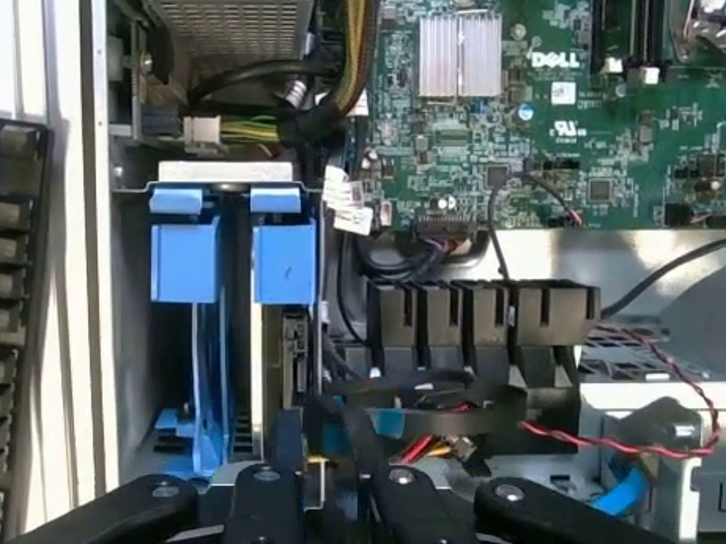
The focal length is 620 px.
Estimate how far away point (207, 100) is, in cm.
29.8
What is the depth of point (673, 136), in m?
0.343
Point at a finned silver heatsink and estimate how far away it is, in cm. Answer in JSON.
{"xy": [462, 43], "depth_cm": 32.9}
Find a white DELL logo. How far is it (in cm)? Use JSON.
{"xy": [539, 59], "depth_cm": 33.8}
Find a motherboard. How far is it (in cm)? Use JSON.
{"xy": [578, 38], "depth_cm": 33.7}
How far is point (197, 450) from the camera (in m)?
0.233
